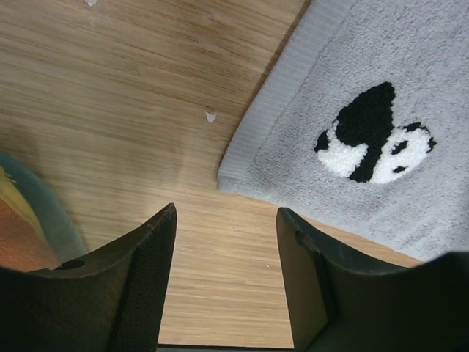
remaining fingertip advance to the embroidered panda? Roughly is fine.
30 millimetres along the approach axis.

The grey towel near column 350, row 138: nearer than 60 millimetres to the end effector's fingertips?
no

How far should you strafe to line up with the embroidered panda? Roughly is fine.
Just about 73 millimetres right.

